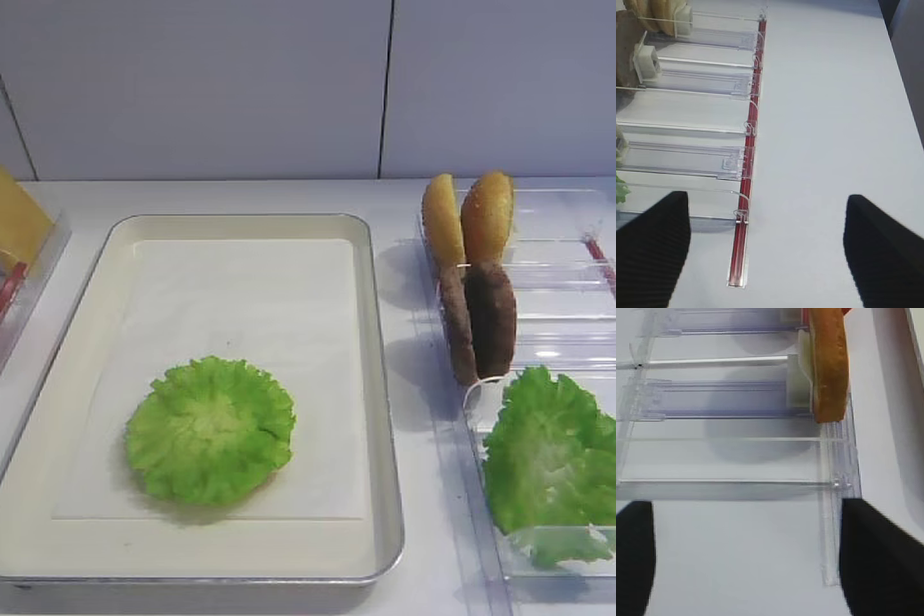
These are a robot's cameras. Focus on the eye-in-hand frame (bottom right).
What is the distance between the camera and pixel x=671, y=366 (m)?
approximately 0.38 meters
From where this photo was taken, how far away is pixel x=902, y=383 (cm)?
approximately 36 centimeters
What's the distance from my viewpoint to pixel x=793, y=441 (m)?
approximately 0.33 meters
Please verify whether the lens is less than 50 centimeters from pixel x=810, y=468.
yes
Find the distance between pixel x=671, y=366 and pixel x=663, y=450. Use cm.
approximately 9 centimeters
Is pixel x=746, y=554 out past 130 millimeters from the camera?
yes
